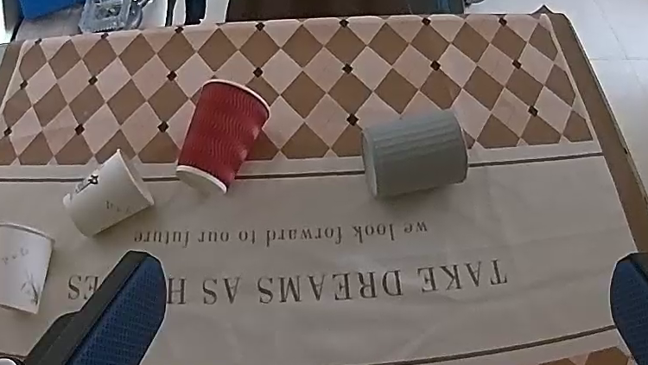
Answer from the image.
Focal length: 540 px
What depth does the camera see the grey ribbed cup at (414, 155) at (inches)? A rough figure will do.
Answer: I'd estimate 22 in.
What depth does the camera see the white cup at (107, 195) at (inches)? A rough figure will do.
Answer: I'd estimate 20 in.
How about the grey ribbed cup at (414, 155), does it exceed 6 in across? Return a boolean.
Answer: False
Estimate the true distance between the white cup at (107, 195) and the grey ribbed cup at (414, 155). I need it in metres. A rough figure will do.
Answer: Roughly 0.34 m.
